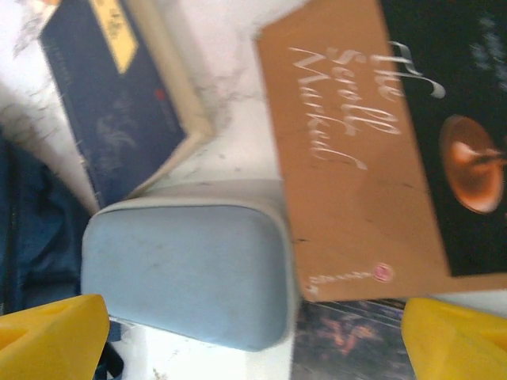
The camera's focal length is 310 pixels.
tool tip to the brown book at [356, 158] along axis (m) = 0.07
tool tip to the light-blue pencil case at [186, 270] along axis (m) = 0.07
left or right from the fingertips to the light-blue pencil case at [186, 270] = left
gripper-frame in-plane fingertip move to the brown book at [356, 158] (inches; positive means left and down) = [-2, -1]
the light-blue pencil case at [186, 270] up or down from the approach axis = down
